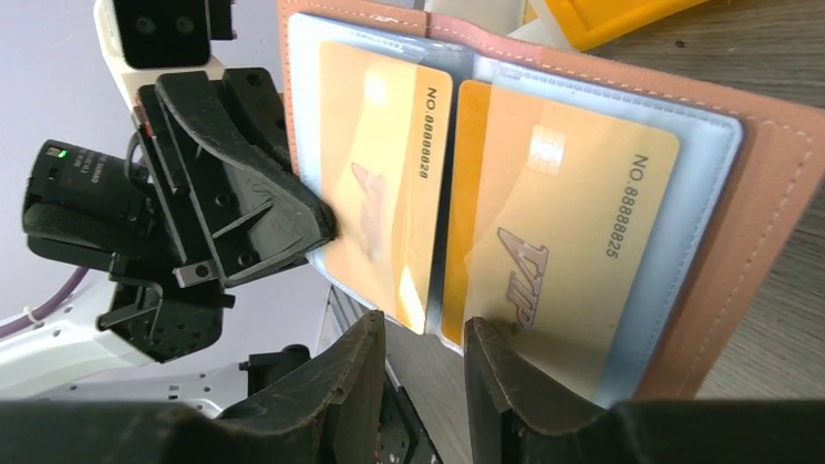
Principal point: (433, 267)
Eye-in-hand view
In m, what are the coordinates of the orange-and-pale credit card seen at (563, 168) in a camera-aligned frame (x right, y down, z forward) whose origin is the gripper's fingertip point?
(0.033, -0.039, -0.040)
